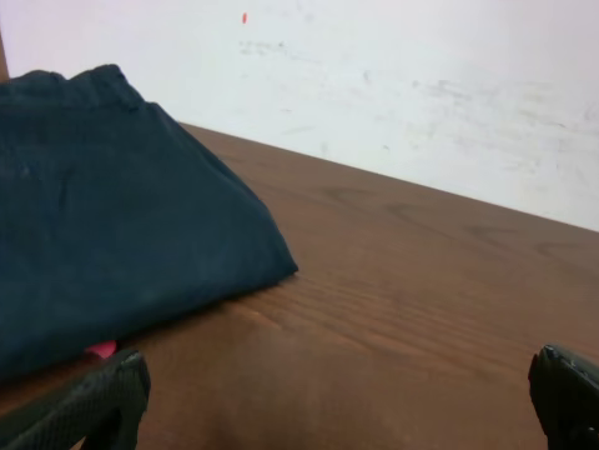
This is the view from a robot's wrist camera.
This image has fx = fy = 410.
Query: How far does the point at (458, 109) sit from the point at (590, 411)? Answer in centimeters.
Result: Just about 52.8 centimetres.
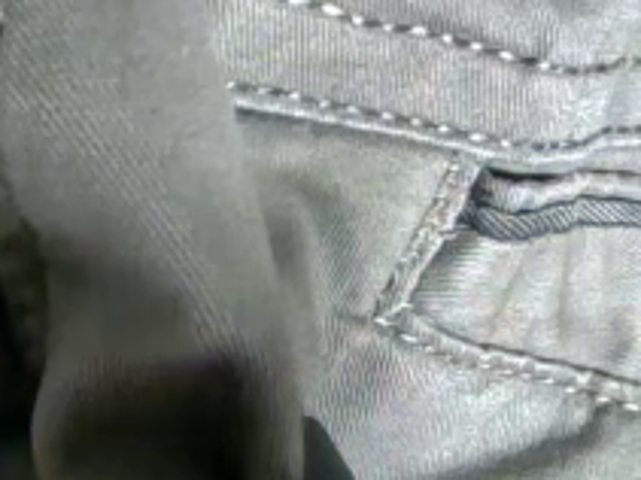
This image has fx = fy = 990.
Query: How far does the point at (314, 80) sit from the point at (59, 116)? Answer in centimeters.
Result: Just about 3.6 centimetres.
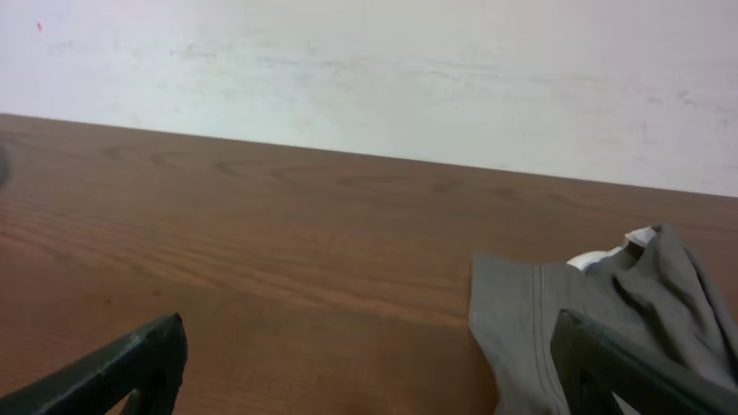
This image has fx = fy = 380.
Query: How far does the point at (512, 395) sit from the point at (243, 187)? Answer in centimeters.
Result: Just about 39.6 centimetres.
